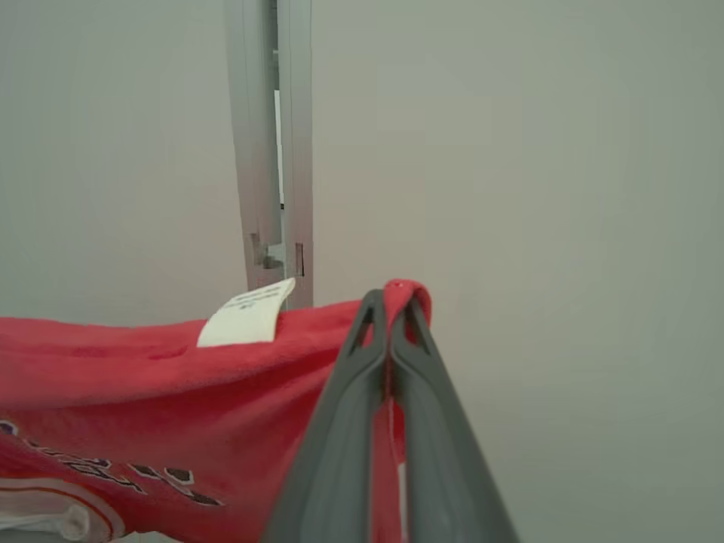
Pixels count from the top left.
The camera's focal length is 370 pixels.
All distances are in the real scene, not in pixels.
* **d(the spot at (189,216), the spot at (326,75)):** 0.206 m
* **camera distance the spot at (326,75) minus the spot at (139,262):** -0.111 m
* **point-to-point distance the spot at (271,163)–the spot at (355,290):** 0.150 m
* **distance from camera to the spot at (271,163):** 0.362 m
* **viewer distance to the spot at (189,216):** 0.404 m
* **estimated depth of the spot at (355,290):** 0.384 m
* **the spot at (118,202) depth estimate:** 0.417 m
